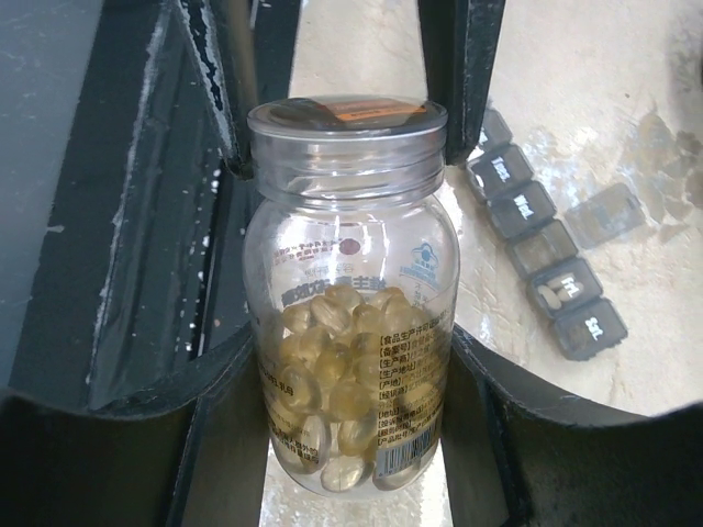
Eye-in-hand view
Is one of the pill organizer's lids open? Yes, one is open.
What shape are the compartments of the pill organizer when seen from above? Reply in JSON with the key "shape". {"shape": "roughly square with rounded corners"}
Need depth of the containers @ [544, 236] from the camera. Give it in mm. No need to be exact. about 274mm
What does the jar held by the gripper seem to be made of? It seems to be made of clear plastic.
